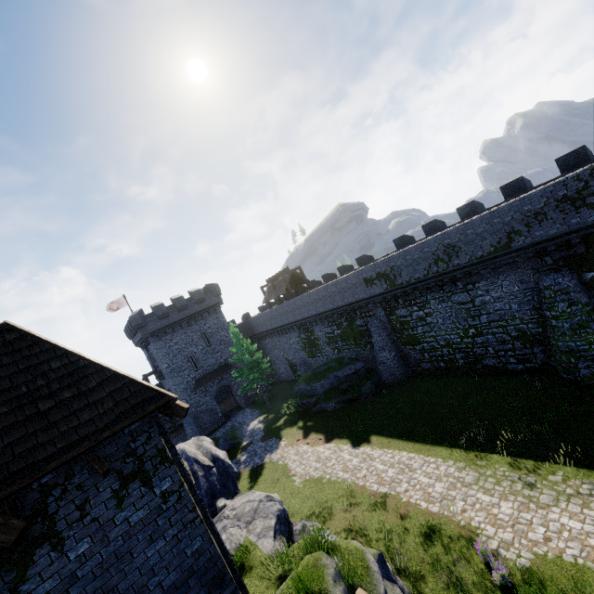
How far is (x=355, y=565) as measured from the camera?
26.5 ft

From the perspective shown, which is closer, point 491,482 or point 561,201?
point 491,482

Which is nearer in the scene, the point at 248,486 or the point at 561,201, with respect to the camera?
the point at 561,201

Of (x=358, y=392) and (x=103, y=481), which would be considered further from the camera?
(x=358, y=392)

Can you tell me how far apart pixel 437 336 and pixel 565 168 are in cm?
1291

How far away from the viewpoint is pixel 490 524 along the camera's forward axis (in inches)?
429

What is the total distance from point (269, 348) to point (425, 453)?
101ft

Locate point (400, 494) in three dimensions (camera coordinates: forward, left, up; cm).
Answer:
(1412, -492, -937)

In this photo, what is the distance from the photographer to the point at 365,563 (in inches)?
318

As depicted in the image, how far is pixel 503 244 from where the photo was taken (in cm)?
1714

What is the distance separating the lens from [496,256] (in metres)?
17.7

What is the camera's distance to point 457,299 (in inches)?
822

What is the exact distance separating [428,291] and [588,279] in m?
8.69

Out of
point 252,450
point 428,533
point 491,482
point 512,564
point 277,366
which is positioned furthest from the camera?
point 277,366

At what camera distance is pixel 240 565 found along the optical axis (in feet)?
29.7

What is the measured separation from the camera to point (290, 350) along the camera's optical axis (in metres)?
40.6

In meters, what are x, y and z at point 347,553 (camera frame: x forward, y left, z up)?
(8.45, -1.44, -7.30)

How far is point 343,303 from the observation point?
2867cm

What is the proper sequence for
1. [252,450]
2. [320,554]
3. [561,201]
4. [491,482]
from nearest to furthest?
1. [320,554]
2. [491,482]
3. [561,201]
4. [252,450]

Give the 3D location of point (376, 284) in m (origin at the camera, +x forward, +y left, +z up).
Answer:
(24.95, -6.67, 1.05)

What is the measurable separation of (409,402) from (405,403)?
351mm

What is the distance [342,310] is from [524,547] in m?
21.1

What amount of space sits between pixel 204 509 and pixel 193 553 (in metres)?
0.91
